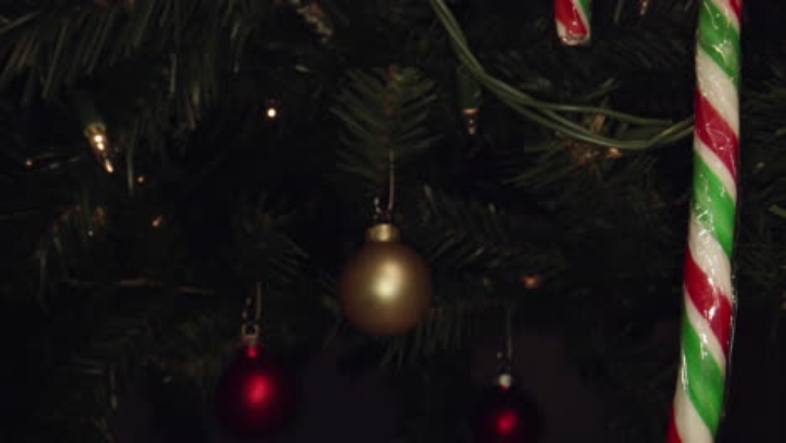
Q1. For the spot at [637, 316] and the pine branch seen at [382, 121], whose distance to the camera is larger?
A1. the spot at [637, 316]

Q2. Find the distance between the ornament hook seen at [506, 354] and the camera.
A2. around 48.9 cm

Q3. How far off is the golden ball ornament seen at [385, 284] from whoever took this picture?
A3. around 39.4 cm

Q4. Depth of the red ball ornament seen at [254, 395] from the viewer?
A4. around 41.5 cm

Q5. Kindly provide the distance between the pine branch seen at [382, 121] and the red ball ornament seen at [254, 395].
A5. around 9.9 cm

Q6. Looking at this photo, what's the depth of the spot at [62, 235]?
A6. around 40.3 cm

